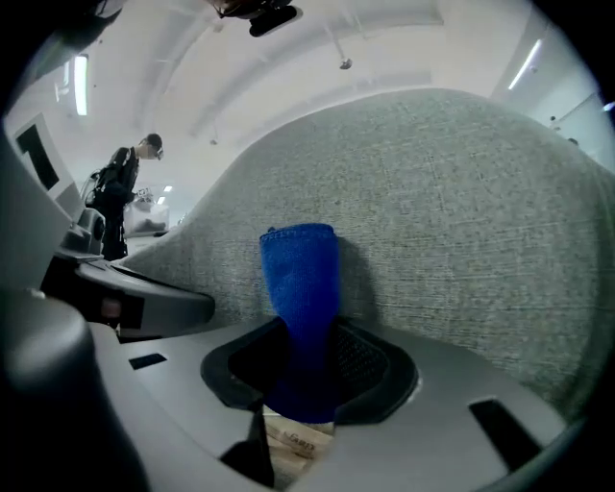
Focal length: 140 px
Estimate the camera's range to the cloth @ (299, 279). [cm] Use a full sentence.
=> From the look of it, the cloth @ (299, 279) is 8.7 cm from the camera.
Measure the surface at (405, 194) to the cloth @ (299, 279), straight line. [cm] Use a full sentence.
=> The direct distance between the surface at (405, 194) and the cloth @ (299, 279) works out to 8.4 cm.
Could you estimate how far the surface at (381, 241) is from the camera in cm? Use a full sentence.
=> The surface at (381, 241) lies at roughly 8.3 cm from the camera.
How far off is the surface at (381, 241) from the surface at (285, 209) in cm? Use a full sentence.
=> distance from the surface at (285, 209) to the surface at (381, 241) is roughly 7.6 cm
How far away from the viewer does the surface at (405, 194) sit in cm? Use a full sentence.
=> The surface at (405, 194) lies at roughly 7.7 cm from the camera.
